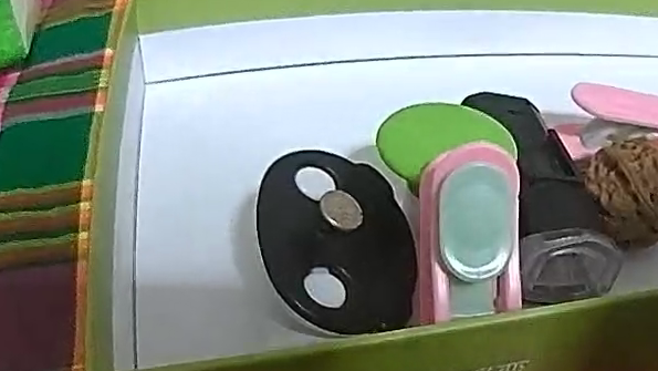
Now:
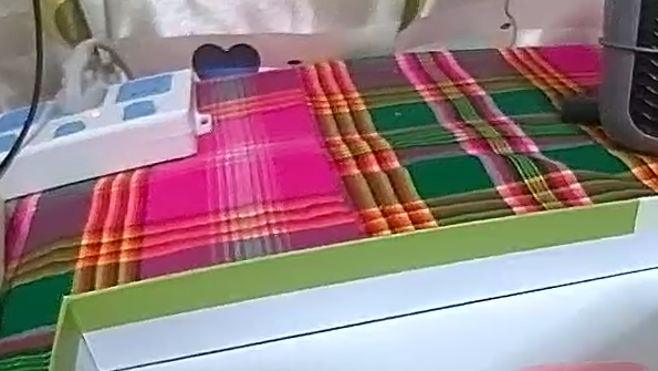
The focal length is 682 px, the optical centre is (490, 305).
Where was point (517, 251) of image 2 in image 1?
[555, 12]
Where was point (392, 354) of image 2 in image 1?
[442, 81]
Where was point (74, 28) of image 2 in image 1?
out of view
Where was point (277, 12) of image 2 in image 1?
out of view
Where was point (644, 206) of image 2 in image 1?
out of view
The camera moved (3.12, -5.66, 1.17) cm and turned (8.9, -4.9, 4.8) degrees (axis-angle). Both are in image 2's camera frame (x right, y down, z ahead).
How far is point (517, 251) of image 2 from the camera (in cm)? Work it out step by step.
Match in image 1: (555, 12)
Lens distortion: too large to triangulate
Depth by eye ~ 23.9 cm
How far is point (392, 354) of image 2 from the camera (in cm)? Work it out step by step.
Match in image 1: (442, 81)
Lens distortion: too large to triangulate
Depth by eye ~ 22.5 cm
